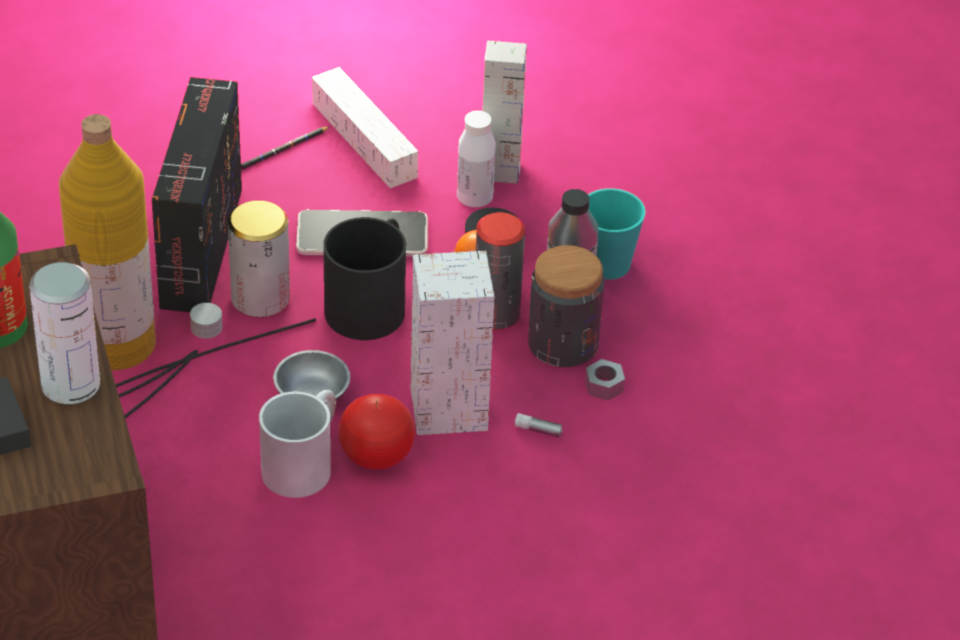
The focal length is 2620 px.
[request] What's the camera's distance to the mug @ (296, 442)? Round it. Say it as you would aloud.
[reply] two hundred sixty-seven centimetres
[request] If I drew a straight line from the mug @ (296, 442) to the box @ (197, 194), how long would it be? Round it. Say it as you would aloud.
[reply] thirty-two centimetres
[request] I need to know: is the surface at (69, 102) over 700 centimetres from the camera?
[reply] no
[request] depth of the box @ (197, 194)
Round it. Say it as you would aloud.
[reply] two hundred eighty-two centimetres
[request] What's farther from the viewpoint: the bottle @ (476, 161) or the surface at (26, 538)?
[reply] the bottle @ (476, 161)
[request] For this image, determine the depth of the surface at (107, 340). Round it. Say it as you would aloud.
[reply] two hundred eighty-two centimetres
[request] Give me the range from the camera to the surface at (146, 442). Round it. Say it as you would aloud.
[reply] two hundred seventy-eight centimetres
